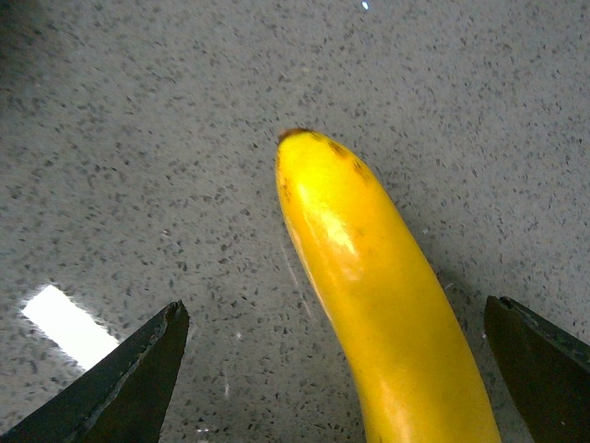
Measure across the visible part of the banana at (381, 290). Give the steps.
Actual size ≈ 3.5 cm
Endpoints: (326, 311), (432, 271)
Apparent size = sqrt((432 - 326)^2 + (311 - 271)^2) = 113 px
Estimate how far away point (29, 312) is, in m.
0.131
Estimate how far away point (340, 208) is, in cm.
11.2
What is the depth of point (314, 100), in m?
0.161
